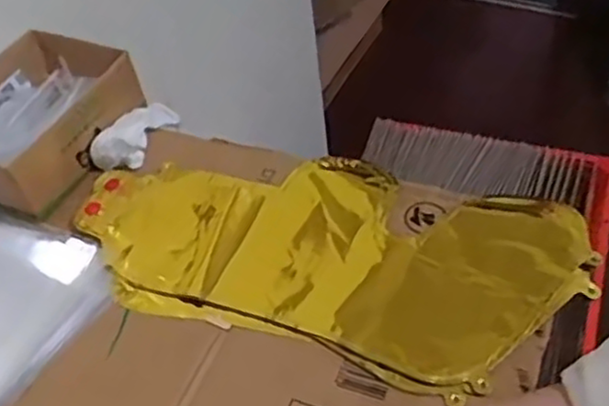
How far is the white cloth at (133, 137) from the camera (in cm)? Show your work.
Opposite edges: (161, 104), (101, 170)
Actual span ~ 9.0 cm
Apparent span = sqrt((161 - 101)**2 + (170 - 104)**2) = 89 px
Focal length ~ 720 px
Depth = focal length * actual span / apparent span = 720 * 9.0 / 89 = 72.8 cm
